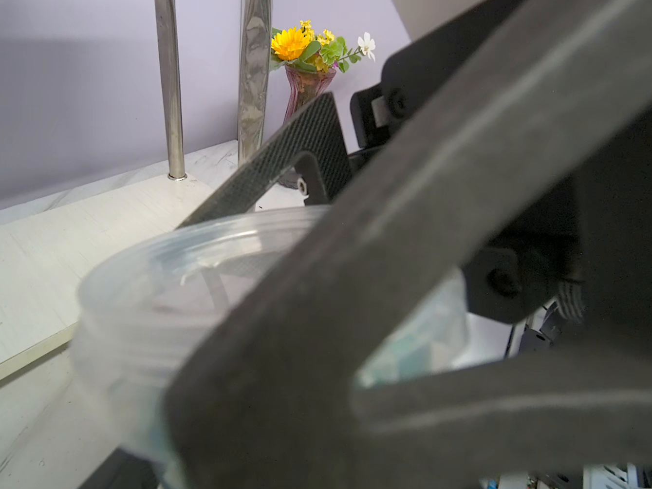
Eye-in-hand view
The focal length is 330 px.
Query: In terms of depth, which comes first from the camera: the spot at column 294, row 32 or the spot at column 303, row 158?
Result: the spot at column 303, row 158
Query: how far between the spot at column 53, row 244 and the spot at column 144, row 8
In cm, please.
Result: roughly 45.5 cm
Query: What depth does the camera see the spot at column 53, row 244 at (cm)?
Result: roughly 34.5 cm
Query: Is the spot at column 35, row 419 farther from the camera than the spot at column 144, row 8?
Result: no
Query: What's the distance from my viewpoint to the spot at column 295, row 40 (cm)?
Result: roughly 55.2 cm
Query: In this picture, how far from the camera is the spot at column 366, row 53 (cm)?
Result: roughly 54.7 cm
